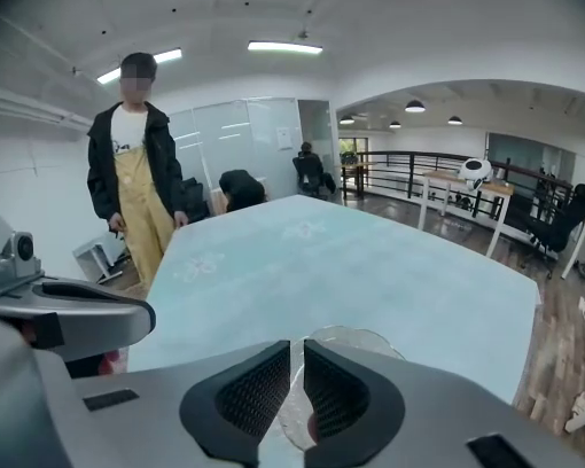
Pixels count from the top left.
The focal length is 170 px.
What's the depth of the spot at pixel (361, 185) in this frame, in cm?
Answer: 330.1 centimeters
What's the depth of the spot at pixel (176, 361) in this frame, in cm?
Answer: 20.8 centimeters
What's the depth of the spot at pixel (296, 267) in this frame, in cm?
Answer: 40.2 centimeters
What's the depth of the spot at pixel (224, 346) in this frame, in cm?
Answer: 23.3 centimeters
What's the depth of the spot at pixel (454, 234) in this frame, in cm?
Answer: 165.8 centimeters
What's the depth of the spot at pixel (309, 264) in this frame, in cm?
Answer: 40.5 centimeters
